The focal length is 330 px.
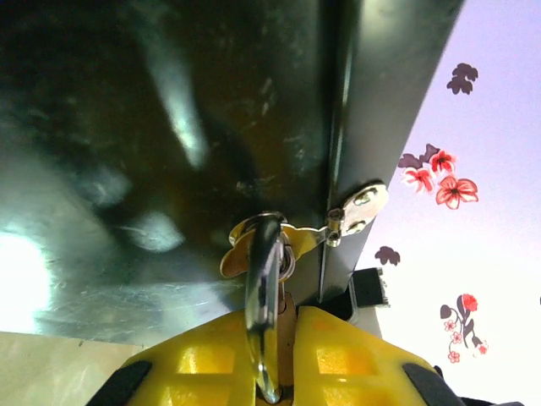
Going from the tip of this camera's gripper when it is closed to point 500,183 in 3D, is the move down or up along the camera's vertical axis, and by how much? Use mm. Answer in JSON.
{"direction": "up", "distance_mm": 63}

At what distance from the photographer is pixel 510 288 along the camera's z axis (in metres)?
0.551

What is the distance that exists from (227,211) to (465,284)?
618 mm

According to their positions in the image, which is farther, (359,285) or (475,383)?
(475,383)

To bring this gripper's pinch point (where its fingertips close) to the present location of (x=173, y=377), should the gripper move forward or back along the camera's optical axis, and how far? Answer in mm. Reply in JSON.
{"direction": "back", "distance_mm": 36}

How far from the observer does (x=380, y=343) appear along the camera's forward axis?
7.1cm

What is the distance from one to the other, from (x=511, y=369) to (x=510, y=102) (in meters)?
0.448

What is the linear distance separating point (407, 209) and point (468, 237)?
112 mm

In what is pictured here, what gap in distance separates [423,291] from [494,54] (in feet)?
1.413

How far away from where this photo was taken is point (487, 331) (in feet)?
1.807

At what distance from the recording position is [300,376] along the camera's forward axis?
6.1 centimetres

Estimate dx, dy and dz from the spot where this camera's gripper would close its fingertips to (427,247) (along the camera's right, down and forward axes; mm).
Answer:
(270, 47, 476)

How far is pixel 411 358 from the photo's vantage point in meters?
0.065

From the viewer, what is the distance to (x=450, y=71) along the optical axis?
22.95 inches

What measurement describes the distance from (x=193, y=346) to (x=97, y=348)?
0.573 feet

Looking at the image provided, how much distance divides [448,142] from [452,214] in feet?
0.412

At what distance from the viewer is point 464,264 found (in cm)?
56.2

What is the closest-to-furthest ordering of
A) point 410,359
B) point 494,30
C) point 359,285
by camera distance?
point 410,359, point 359,285, point 494,30

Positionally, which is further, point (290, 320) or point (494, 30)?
point (494, 30)

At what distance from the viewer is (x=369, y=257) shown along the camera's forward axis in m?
0.581

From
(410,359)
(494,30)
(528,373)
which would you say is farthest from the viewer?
(494,30)

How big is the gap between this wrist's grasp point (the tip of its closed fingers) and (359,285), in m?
0.123

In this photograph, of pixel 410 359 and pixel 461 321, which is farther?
pixel 461 321

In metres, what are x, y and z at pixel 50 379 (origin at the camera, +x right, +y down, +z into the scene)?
(-0.114, 0.091, 0.170)

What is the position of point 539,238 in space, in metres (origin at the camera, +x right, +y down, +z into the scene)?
(0.450, 0.061, 0.550)

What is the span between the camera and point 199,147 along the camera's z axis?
4.9cm

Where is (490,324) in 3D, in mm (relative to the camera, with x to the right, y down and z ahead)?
(369, 204, 551)
